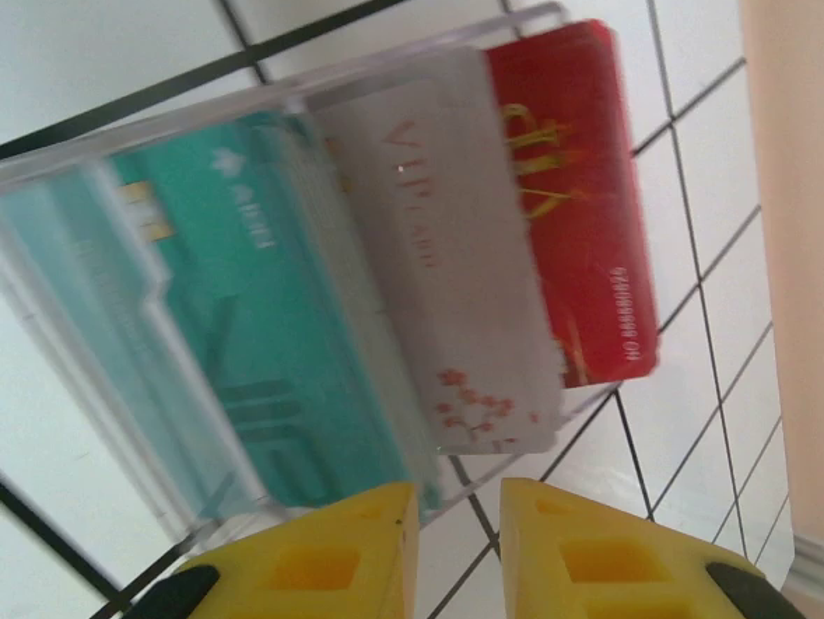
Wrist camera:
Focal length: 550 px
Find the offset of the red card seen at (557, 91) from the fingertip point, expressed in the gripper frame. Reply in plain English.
Shift 2.2 centimetres right, 6.0 centimetres up and 5.9 centimetres forward.
